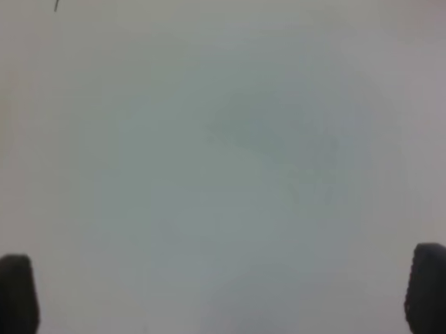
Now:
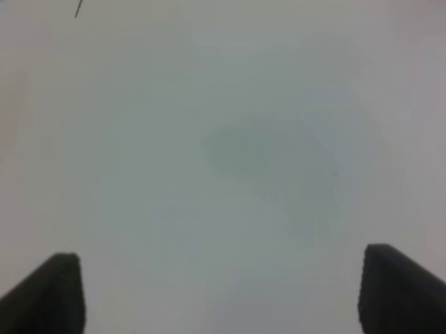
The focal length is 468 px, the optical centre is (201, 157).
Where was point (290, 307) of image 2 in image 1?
[297, 282]
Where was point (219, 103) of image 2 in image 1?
[208, 84]
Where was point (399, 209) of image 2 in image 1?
[400, 172]
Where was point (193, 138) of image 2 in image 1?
[186, 123]
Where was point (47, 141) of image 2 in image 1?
[40, 142]
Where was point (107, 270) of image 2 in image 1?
[113, 265]
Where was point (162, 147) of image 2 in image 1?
[155, 135]
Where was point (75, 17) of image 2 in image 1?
[55, 11]
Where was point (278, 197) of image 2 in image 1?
[276, 173]
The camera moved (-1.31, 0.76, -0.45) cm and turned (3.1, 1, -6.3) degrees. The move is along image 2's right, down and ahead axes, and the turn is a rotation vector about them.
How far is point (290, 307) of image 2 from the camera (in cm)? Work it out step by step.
Same point in image 1: (297, 282)
Lens distortion: small
Without the rotation = (297, 282) rotated by (-3.1, -1, 6.3) degrees = (274, 319)
Shift in x = 274 - 290 = -16 px
Pixels from centre = 274 - 201 = 73 px
Depth = (focal length · move right - pixels from centre · move ahead) / shift = (468 · (-1.31) - 73 · (-0.45)) / (-16) = (-613.08 - (-32.85)) / (-16) = -580.23 / (-16) = 36.3 cm
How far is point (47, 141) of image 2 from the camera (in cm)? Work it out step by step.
Same point in image 1: (40, 142)
Lens distortion: small
Without the rotation = (40, 142) rotated by (-3.1, -1, 6.3) degrees = (32, 149)
Shift in x = 32 - 47 = -15 px
Pixels from centre = 32 - 201 = -169 px
Depth = (focal length · move right - pixels from centre · move ahead) / shift = (468 · (-1.31) - (-169) · (-0.45)) / (-15) = (-613.08 - 76.05) / (-15) = -689.13 / (-15) = 45.9 cm
